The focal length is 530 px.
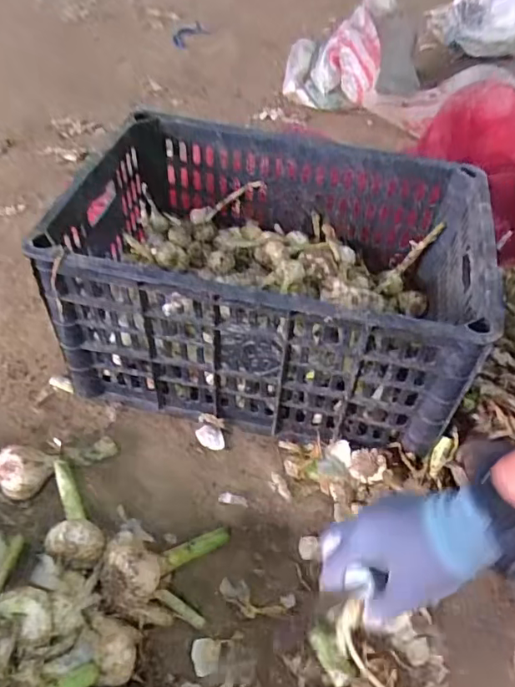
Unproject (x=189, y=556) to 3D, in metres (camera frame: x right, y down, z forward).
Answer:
(-0.066, 0.208, 0.507)

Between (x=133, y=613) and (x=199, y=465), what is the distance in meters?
0.177

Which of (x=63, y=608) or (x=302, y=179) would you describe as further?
(x=302, y=179)

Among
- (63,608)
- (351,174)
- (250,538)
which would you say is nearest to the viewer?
(63,608)

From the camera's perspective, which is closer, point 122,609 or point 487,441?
point 122,609

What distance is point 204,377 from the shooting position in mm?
593

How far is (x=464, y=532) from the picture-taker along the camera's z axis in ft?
1.144

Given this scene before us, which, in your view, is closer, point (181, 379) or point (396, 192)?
point (181, 379)

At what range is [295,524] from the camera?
55.8 centimetres

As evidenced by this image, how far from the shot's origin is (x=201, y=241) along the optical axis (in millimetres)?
724

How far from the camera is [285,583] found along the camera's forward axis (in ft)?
1.666

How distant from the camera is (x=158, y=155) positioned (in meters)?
0.692

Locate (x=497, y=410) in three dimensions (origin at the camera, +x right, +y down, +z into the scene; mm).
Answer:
(272, 76, 589)

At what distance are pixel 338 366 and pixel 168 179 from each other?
0.368 metres

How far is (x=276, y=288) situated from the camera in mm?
656

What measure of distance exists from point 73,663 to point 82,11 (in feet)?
5.813

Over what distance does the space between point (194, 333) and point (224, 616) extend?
0.906 ft

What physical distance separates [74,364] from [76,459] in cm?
10.6

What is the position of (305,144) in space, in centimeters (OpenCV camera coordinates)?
(5.9, -24.3, 66.4)

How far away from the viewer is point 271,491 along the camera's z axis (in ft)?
1.907

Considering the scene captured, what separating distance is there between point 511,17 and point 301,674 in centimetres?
210.9

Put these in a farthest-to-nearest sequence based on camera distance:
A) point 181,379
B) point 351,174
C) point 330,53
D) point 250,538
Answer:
1. point 330,53
2. point 351,174
3. point 181,379
4. point 250,538

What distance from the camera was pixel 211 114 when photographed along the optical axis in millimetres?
1493
